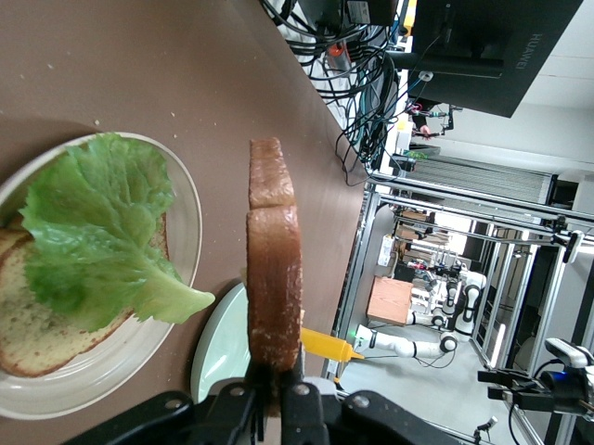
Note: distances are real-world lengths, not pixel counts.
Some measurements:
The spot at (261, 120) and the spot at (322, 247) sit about 565mm from each other.
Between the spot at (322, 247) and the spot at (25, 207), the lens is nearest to the spot at (25, 207).
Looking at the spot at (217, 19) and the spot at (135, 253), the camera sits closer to the spot at (135, 253).
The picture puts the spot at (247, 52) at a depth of 404mm.
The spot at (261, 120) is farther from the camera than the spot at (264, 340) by 354mm.
